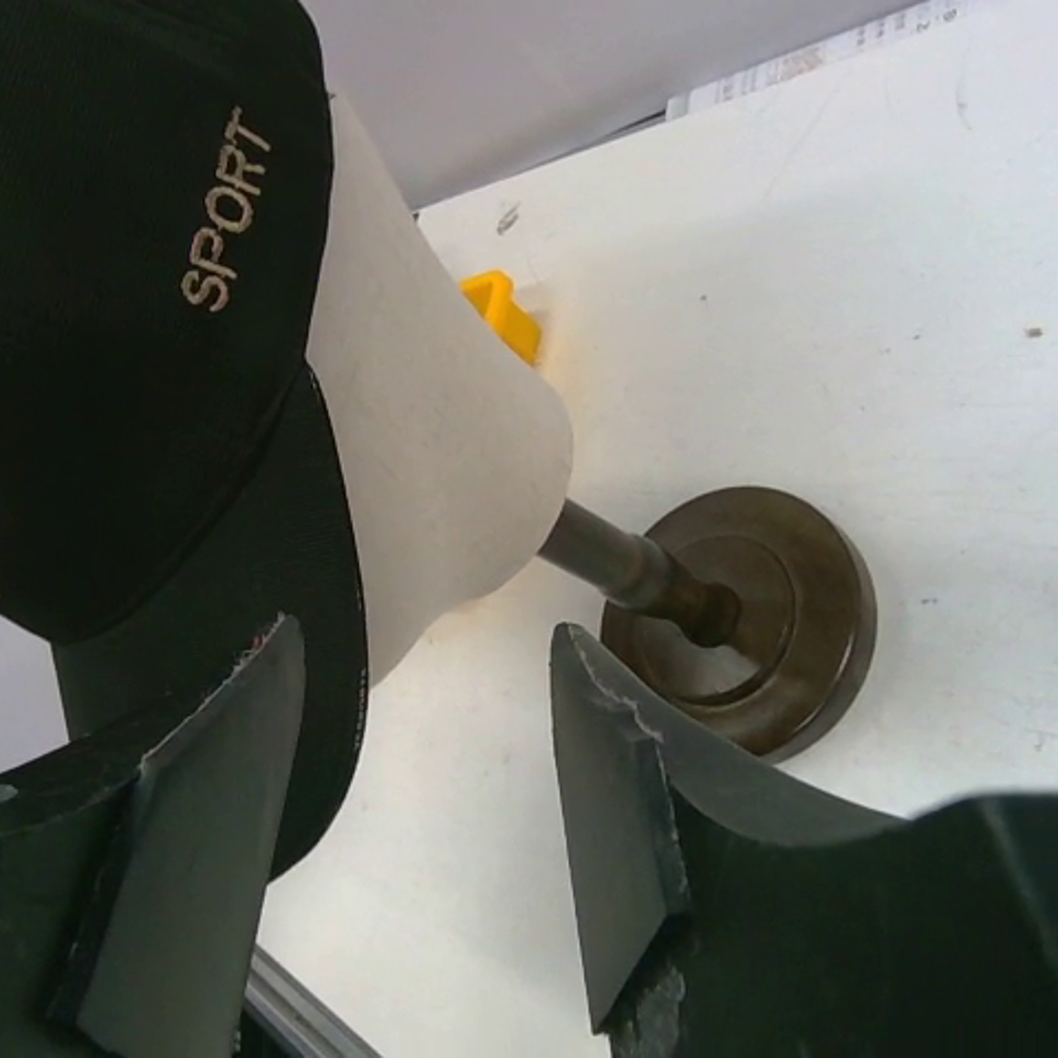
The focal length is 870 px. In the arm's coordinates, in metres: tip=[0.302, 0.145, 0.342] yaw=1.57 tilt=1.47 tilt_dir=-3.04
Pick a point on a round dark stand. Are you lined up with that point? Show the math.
Round dark stand: pixel (748, 618)
Going straight down, the gripper lands at: (1005, 881)
Error right in the picture ≈ -0.075 m
Error up in the picture ≈ 0.133 m
Picture right, in the arm's axes = (cos(yaw), sin(yaw)) = (cos(1.57), sin(1.57)) = (0.001, 1.000)
Picture up, in the arm's axes = (-sin(yaw), cos(yaw)) = (-1.000, 0.001)
Move = error right * picture right + error up * picture up = -0.075 * (0.001, 1.000) + 0.133 * (-1.000, 0.001) = (-0.133, -0.075) m
New position = tip + move = (0.302, 0.145) + (-0.133, -0.075) = (0.169, 0.070) m
Distance to move = sqrt((-0.133)^2 + (-0.075)^2) = 0.153 m
Lined up (within 0.02 m)? 0.153 >= 0.02, so no
